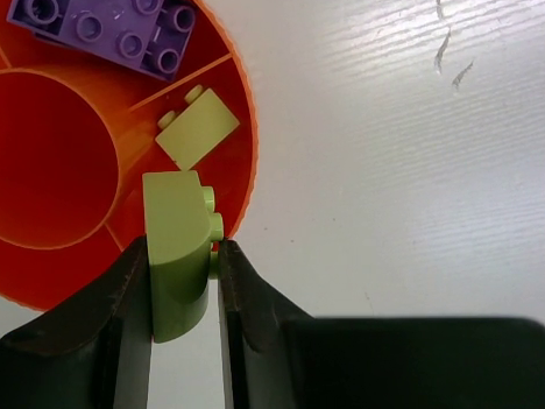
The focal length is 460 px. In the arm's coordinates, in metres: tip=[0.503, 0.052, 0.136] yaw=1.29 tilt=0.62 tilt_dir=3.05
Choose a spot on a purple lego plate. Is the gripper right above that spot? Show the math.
Purple lego plate: at (105, 1)
Going straight down, the gripper lands at: (187, 247)
Error right in the picture ≈ -0.028 m
Error up in the picture ≈ 0.077 m
Picture right, in the arm's axes = (cos(yaw), sin(yaw)) = (cos(1.29), sin(1.29)) = (0.277, 0.961)
Picture up, in the arm's axes = (-sin(yaw), cos(yaw)) = (-0.961, 0.277)
Move = error right × picture right + error up × picture up = -0.028 × (0.277, 0.961) + 0.077 × (-0.961, 0.277) = (-0.082, -0.006) m
New position = tip + move = (0.503, 0.052) + (-0.082, -0.006) = (0.421, 0.046) m
Distance to move = √((-0.082)² + (-0.006)²) = 0.082 m
Lined up (within 0.02 m)? 0.082 ≥ 0.02, so no
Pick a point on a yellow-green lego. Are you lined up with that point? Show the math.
Yellow-green lego: at (198, 129)
Going straight down, the gripper lands at: (187, 247)
Error right in the picture ≈ -0.003 m
Error up in the picture ≈ 0.032 m
Picture right, in the arm's axes = (cos(yaw), sin(yaw)) = (cos(1.29), sin(1.29)) = (0.277, 0.961)
Picture up, in the arm's axes = (-sin(yaw), cos(yaw)) = (-0.961, 0.277)
Move = error right × picture right + error up × picture up = -0.003 × (0.277, 0.961) + 0.032 × (-0.961, 0.277) = (-0.032, 0.006) m
New position = tip + move = (0.503, 0.052) + (-0.032, 0.006) = (0.471, 0.058) m
Distance to move = √((-0.032)² + 0.006²) = 0.033 m
Lined up (within 0.02 m)? 0.033 ≥ 0.02, so no
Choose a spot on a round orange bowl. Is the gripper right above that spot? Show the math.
Round orange bowl: at (29, 161)
Going straight down, the gripper lands at: (187, 247)
Error right in the picture ≈ -0.077 m
Error up in the picture ≈ 0.017 m
Picture right, in the arm's axes = (cos(yaw), sin(yaw)) = (cos(1.29), sin(1.29)) = (0.277, 0.961)
Picture up, in the arm's axes = (-sin(yaw), cos(yaw)) = (-0.961, 0.277)
Move = error right × picture right + error up × picture up = -0.077 × (0.277, 0.961) + 0.017 × (-0.961, 0.277) = (-0.038, -0.069) m
New position = tip + move = (0.503, 0.052) + (-0.038, -0.069) = (0.465, -0.017) m
Distance to move = √((-0.038)² + (-0.069)²) = 0.079 m
Lined up (within 0.02 m)? 0.079 ≥ 0.02, so no
